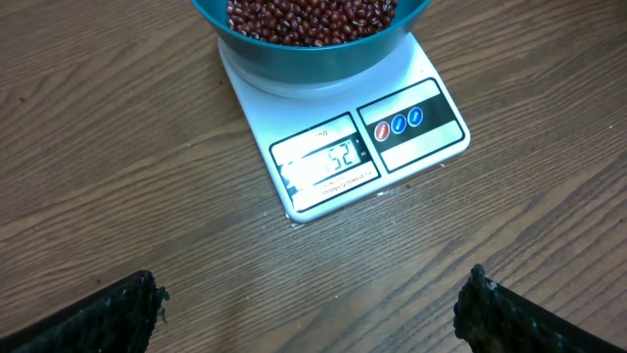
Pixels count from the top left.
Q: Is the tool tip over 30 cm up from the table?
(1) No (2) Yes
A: 1
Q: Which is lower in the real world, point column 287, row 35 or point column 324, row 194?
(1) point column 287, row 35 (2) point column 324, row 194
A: 2
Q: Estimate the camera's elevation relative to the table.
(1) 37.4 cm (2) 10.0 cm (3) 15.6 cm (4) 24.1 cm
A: 4
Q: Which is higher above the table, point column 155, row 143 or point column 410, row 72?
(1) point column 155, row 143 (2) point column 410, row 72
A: 2
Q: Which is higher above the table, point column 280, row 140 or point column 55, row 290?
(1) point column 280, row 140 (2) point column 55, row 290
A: 1
